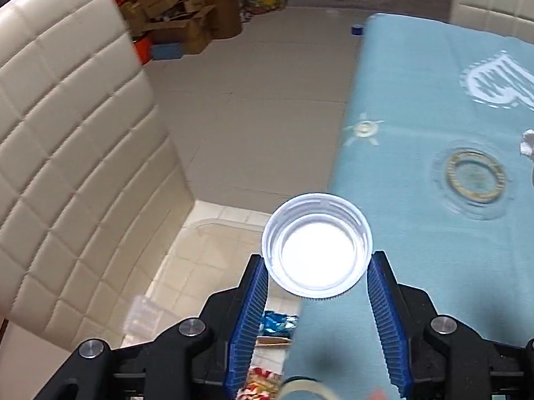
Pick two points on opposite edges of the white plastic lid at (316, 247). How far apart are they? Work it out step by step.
Physical span ≈ 3.9 cm
Edge pixels: (300, 296), (333, 196)
Span in pixels = √((333 − 300)² + (296 − 196)²) = 105 px
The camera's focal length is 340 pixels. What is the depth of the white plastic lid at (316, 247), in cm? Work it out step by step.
Depth = focal length × physical span ÷ span in pixels = 340 × 3.9 ÷ 105 = 12.6 cm
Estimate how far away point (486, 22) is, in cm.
58.1
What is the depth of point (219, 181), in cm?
129.6
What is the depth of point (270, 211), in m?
1.197
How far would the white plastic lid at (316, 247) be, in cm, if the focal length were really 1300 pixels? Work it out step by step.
Depth = focal length × physical span ÷ span in pixels = 1300 × 3.9 ÷ 105 = 48.3 cm
